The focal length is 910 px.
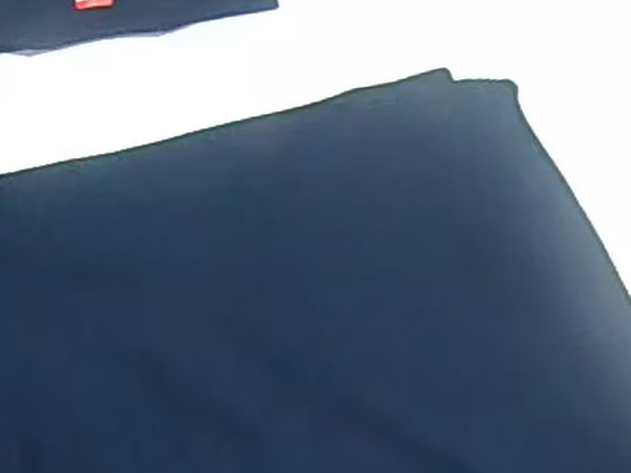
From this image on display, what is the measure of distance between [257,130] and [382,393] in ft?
0.752

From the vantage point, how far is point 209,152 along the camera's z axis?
734 millimetres

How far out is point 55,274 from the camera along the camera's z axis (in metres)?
0.666

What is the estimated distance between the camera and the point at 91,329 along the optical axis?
661 millimetres

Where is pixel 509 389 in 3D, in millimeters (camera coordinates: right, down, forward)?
(124, 104, 656)

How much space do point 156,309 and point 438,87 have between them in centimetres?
27.9

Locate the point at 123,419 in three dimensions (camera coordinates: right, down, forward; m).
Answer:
(-0.140, 0.133, 0.643)

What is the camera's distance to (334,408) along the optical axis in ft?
2.197

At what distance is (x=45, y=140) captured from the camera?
69.9cm

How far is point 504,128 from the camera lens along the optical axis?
0.741 m

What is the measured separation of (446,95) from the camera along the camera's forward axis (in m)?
0.742

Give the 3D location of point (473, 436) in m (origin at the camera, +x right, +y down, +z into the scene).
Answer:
(0.100, 0.135, 0.650)

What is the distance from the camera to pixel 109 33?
75.4cm

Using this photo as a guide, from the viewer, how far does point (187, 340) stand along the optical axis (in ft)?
2.237

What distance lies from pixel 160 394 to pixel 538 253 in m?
0.288
